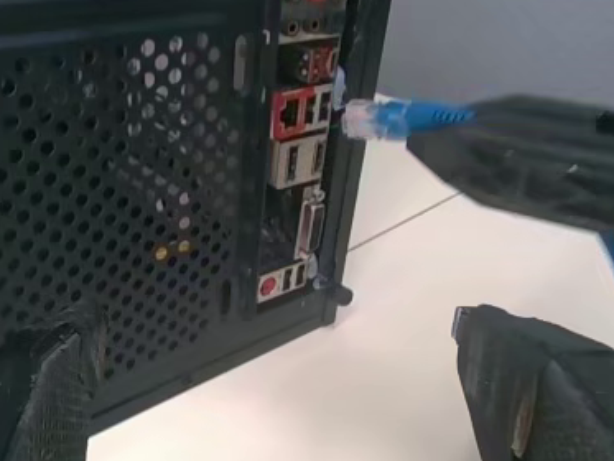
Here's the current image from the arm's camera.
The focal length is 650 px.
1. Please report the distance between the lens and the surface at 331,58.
Approximately 0.264 metres.
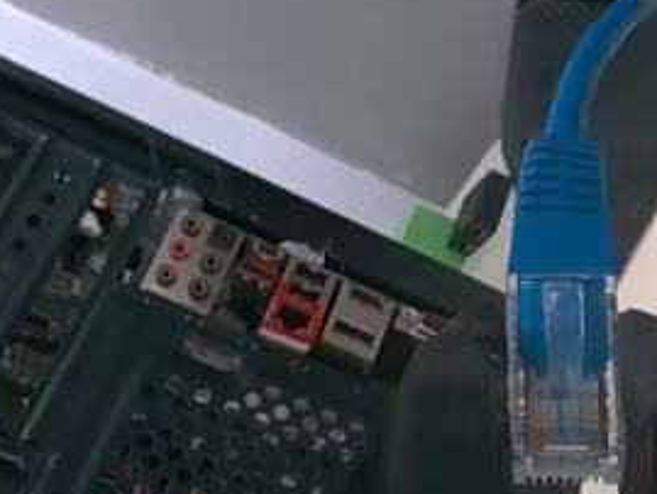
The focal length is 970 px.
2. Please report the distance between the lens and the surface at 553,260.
Approximately 0.084 metres.
